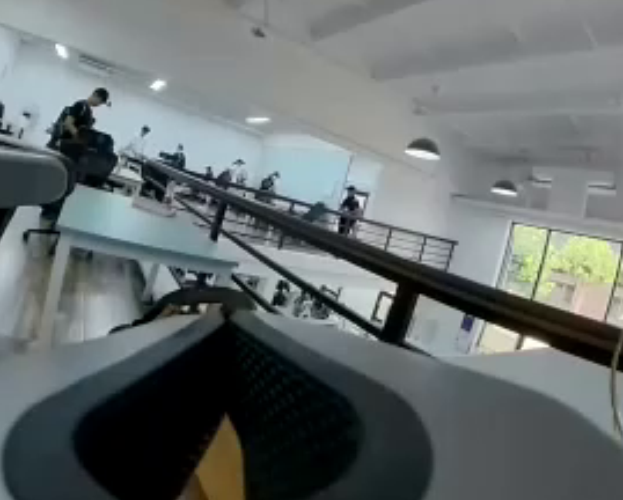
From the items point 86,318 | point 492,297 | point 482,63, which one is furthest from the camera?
point 482,63

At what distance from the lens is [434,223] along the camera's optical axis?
734.3 cm

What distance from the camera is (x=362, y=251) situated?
1351mm

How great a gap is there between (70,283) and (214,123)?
12.584ft

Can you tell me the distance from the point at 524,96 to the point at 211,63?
5039 mm

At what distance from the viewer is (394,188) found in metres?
6.751

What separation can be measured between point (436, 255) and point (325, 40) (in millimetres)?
4903

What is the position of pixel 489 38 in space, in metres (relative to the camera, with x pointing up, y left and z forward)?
(2.721, -2.629, 4.204)

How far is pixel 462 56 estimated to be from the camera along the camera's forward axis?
15.137 feet

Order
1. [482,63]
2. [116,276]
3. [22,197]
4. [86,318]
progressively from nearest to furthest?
1. [22,197]
2. [86,318]
3. [116,276]
4. [482,63]

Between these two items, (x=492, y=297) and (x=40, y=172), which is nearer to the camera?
(x=40, y=172)

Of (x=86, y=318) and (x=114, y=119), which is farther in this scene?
(x=114, y=119)

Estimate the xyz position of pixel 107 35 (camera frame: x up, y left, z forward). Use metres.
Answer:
(2.971, 2.864, 3.796)

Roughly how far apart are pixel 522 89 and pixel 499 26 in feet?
4.632

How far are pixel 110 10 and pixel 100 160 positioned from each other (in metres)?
2.721

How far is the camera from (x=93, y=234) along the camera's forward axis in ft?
4.736

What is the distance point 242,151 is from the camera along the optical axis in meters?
5.918

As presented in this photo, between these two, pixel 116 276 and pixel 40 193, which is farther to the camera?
pixel 116 276

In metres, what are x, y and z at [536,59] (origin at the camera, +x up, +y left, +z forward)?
(2.303, -3.155, 4.049)

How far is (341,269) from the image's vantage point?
21.123 feet

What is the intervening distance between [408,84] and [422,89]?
261mm

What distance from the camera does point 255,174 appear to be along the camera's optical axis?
6.113m

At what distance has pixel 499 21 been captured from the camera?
12.339ft
